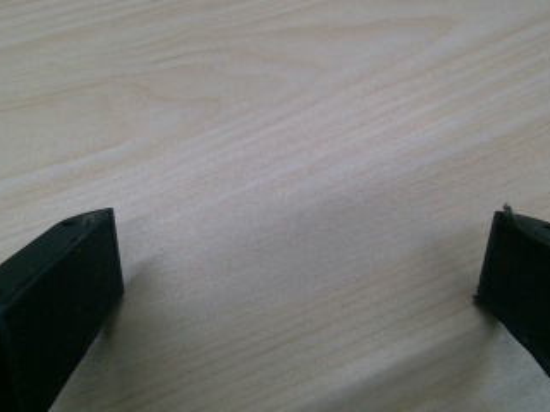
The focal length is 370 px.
1. checking depth order, the point at (x=61, y=345) or the point at (x=346, y=145) nearer the camera?
The point at (x=61, y=345)
2. Depth comparison between the point at (x=103, y=294) and the point at (x=220, y=299): which is farther?
The point at (x=220, y=299)
3. need distance the point at (x=346, y=145) to the point at (x=61, y=345)
No need to be exact.
9 cm
4. The point at (x=518, y=306) — depth? No need to be exact.
8 cm
5. Can you tell if the point at (x=287, y=378) is more than 4.3 cm away from the camera? Write 1 for yes and 0 for no.
1
